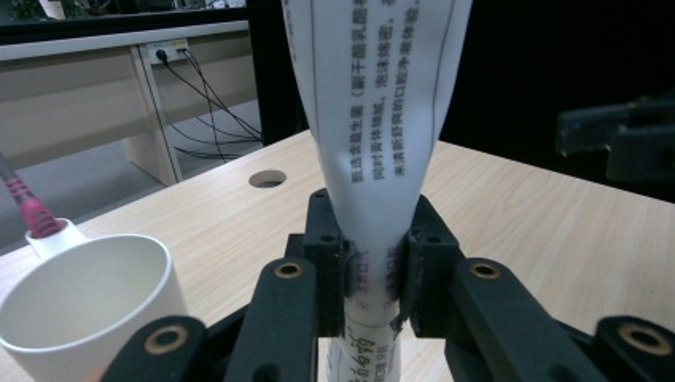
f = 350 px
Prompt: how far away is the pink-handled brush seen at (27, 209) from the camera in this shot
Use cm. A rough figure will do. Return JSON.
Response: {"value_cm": 20}

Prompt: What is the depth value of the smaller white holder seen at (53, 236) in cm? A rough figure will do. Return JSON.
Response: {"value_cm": 20}

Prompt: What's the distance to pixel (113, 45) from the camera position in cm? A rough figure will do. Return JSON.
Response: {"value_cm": 125}

